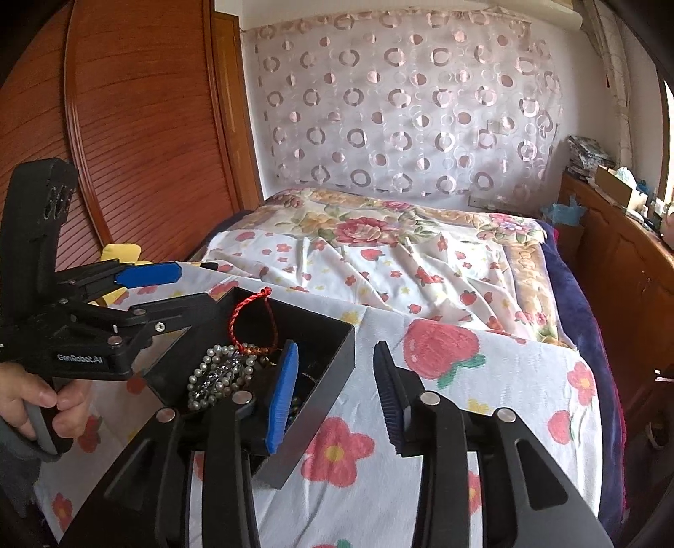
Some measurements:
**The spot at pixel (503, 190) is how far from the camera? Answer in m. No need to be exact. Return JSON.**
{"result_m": 1.5}

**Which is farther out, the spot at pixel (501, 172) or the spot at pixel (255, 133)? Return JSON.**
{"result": "spot at pixel (255, 133)"}

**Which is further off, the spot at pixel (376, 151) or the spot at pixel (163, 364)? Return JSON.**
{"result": "spot at pixel (376, 151)"}

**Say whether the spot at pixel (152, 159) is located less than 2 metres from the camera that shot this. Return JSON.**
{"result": true}

